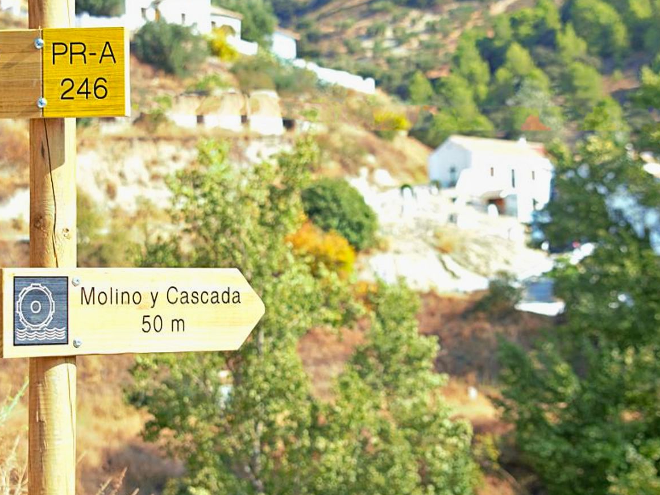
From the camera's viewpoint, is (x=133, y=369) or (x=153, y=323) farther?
(x=133, y=369)

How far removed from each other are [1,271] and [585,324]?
14.4 meters

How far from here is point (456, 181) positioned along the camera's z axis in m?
37.9

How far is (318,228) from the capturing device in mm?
27344

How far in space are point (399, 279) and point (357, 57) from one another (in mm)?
55454

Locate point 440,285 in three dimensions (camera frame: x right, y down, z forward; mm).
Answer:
(2879, 991, 28473)

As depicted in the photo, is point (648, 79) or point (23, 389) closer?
point (23, 389)

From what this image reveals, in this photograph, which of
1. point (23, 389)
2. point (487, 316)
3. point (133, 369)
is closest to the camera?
point (23, 389)

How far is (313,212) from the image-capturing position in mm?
27890

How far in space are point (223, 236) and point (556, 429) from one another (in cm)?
628

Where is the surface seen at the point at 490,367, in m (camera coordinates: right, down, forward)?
(3.45, 2.59, 23.57)

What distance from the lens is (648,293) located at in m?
15.9

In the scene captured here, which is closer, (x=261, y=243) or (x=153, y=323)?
(x=153, y=323)

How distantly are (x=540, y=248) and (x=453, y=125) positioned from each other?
2386 centimetres

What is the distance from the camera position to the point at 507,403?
58.3 feet

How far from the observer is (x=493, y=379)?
2313 centimetres

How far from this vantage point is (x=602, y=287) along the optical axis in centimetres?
1640

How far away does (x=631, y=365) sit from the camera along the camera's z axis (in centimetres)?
1518

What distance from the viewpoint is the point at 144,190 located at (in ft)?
89.1

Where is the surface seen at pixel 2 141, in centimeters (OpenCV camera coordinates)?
(-772, -249, 2531)

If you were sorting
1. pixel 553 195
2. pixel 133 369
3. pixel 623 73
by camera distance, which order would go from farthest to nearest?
pixel 623 73 > pixel 553 195 > pixel 133 369

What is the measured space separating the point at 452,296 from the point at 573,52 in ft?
122

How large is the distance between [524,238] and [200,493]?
23815 millimetres
